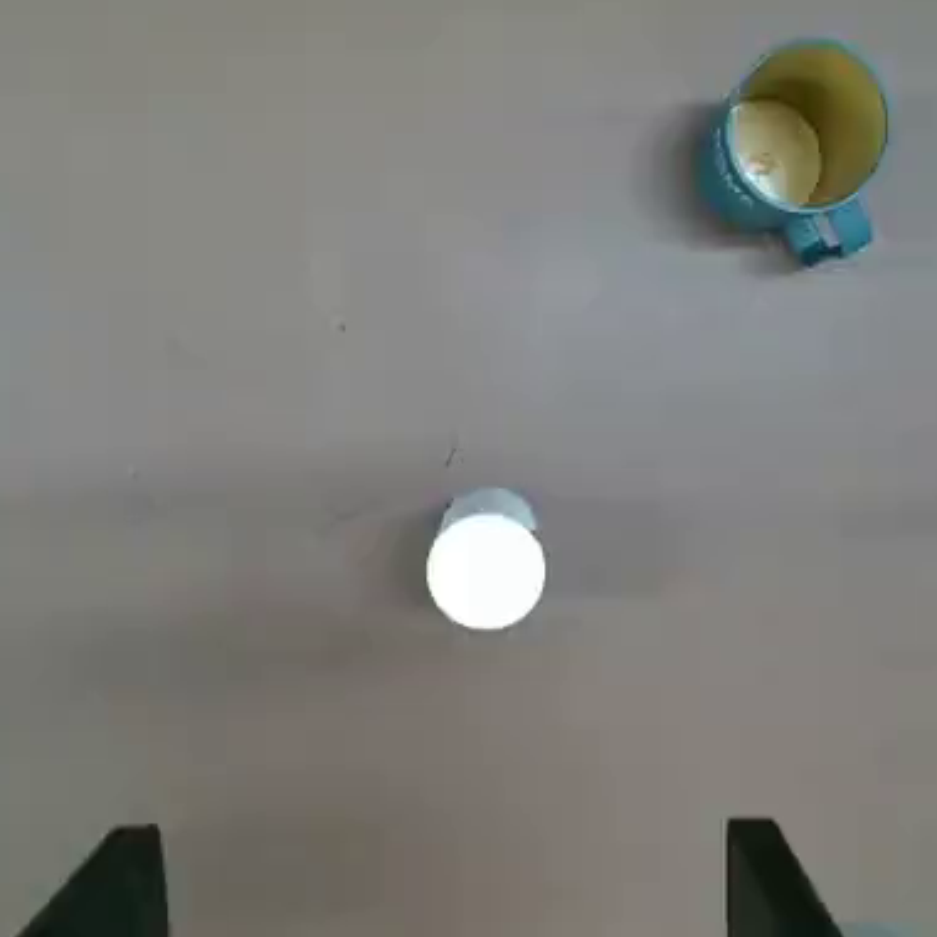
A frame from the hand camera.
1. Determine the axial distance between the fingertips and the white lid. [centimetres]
30.6 centimeters
